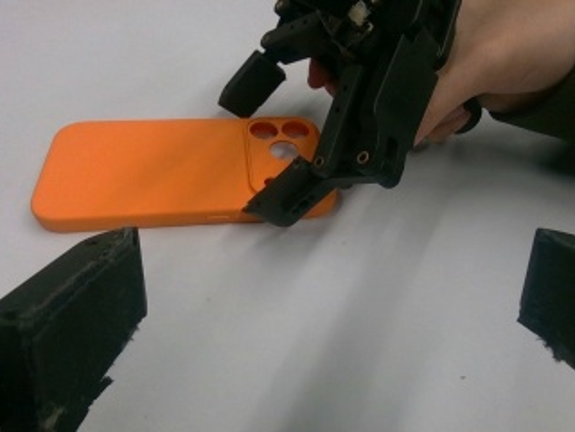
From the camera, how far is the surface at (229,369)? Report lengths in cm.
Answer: 15.7 cm.
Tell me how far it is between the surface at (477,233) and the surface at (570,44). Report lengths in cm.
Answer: 10.3 cm.
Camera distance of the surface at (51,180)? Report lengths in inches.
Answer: 7.8 in.
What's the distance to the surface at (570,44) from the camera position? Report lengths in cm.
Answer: 18.6 cm.
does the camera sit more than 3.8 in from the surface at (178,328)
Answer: Yes.
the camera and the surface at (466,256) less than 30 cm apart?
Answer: Yes.
